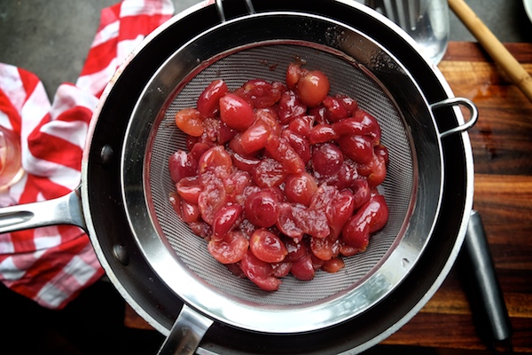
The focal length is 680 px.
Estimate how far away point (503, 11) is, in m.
0.567
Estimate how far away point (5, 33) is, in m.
0.589
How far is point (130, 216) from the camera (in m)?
0.430
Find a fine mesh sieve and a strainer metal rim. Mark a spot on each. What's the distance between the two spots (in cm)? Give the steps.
Fine mesh sieve: at (270, 66), depth ≈ 45.5 cm
Strainer metal rim: at (224, 303), depth ≈ 43.4 cm
Offset in the image plane ≈ 15.7 cm
Depth offset = 45.5 − 43.4 = 2.1 cm
Straight-line distance = √(offset in the image plane² + depth offset²) = √(15.7² + 2.1²) = 15.8 cm
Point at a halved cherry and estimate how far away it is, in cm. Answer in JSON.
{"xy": [229, 248], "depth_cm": 43.7}
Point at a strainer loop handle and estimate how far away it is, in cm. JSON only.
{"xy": [458, 102], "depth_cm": 40.0}
